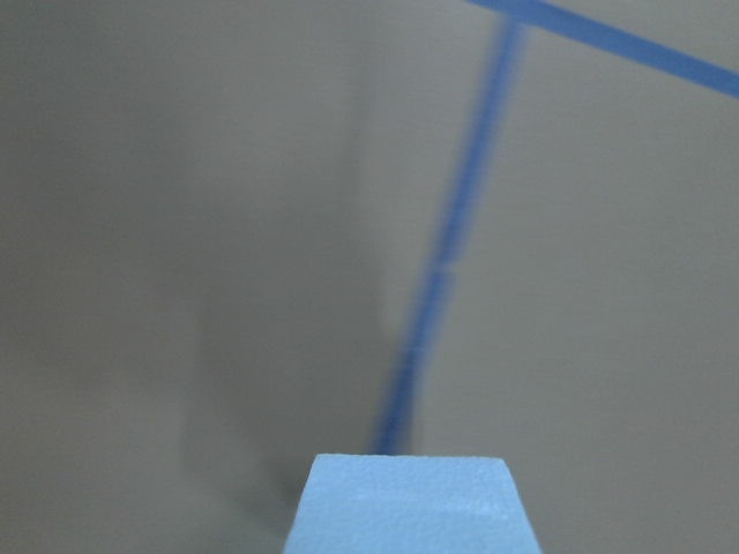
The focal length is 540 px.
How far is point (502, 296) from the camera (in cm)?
22.2
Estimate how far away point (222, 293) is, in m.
0.198
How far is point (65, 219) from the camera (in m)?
0.185
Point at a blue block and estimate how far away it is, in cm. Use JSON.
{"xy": [365, 504], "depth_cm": 12.8}
